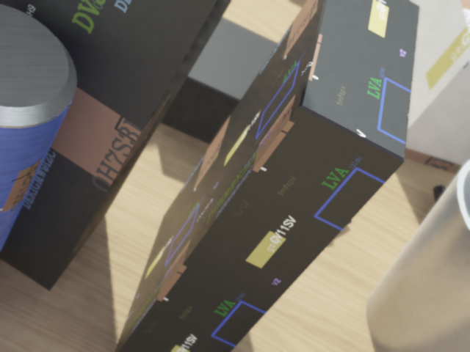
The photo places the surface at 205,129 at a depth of 50 cm.
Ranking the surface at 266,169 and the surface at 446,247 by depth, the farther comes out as the surface at 446,247.
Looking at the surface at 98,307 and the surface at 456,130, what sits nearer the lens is the surface at 98,307.
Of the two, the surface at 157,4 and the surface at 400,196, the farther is the surface at 400,196.
